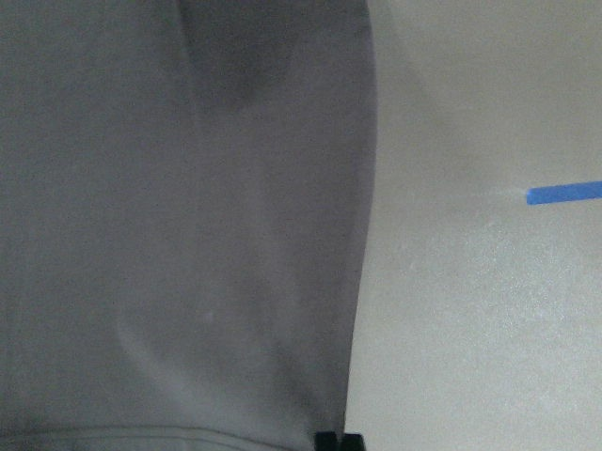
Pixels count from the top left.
A string stretched from point (542, 72) to point (407, 79) would measure 3 inches.
The depth at point (407, 79) is 10 inches.
Point (542, 72) has a depth from the camera of 9 inches.
